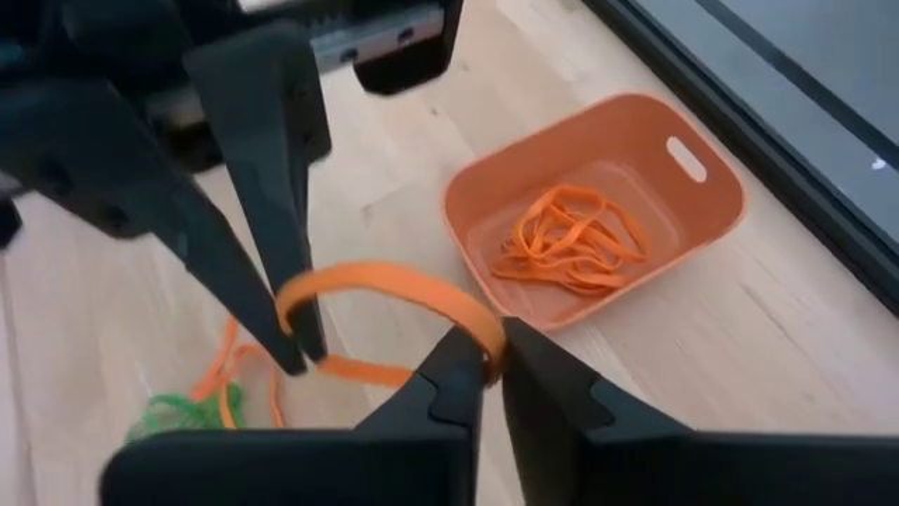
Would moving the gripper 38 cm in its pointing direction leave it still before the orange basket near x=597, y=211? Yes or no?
no
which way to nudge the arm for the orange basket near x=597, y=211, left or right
right
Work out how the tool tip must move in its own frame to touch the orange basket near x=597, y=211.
right by 8.3 cm, down by 2.2 cm, forward by 18.8 cm
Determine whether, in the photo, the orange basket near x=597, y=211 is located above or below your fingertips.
above
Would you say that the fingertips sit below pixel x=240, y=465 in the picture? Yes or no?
no
